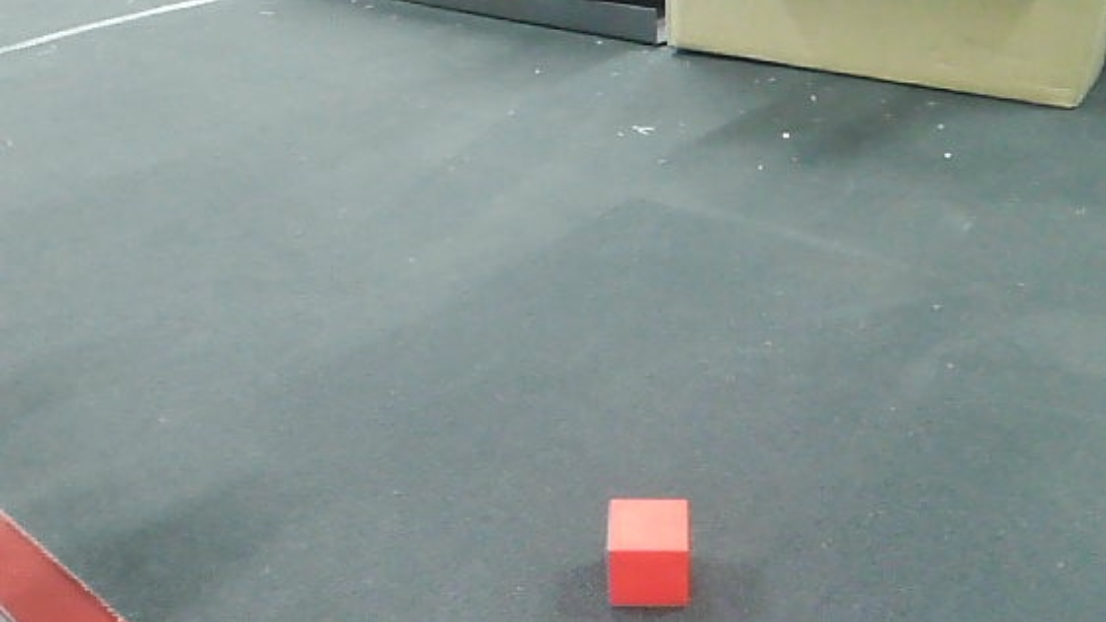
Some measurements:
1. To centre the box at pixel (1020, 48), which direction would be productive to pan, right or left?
right
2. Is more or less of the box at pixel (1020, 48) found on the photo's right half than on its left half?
more
